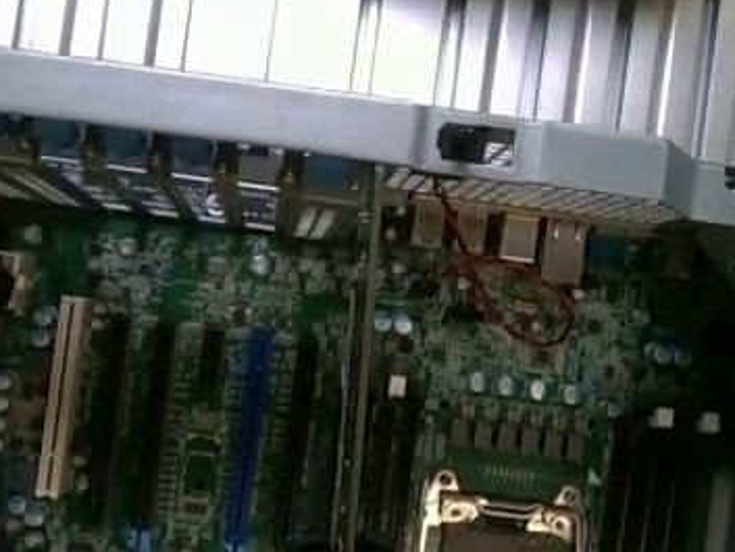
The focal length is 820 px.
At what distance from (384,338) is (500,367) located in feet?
0.174

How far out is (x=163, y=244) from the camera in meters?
0.352

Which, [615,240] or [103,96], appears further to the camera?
[615,240]

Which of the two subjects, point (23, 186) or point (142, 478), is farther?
point (142, 478)

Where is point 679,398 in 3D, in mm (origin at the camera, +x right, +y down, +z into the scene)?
(137, 55, 375)

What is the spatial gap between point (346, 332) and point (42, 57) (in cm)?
19.1

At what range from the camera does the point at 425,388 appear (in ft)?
1.175

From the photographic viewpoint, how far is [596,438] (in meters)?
0.370

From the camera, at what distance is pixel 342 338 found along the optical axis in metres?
0.359

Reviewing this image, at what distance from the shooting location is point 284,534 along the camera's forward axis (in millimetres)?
343

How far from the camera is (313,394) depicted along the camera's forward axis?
0.351 meters

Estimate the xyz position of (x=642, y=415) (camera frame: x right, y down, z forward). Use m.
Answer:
(0.119, 0.062, 0.370)

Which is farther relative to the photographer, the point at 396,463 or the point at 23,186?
the point at 396,463

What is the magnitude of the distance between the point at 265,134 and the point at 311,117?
0.012m

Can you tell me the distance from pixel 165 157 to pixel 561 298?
0.199 meters

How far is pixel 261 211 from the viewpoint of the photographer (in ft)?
0.968

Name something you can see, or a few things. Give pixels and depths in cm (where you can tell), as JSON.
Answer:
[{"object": "ram", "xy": [363, 363]}, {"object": "motherboard", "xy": [171, 430], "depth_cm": 34.7}, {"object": "socket", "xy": [507, 542], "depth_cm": 36.0}]

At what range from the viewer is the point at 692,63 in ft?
1.333
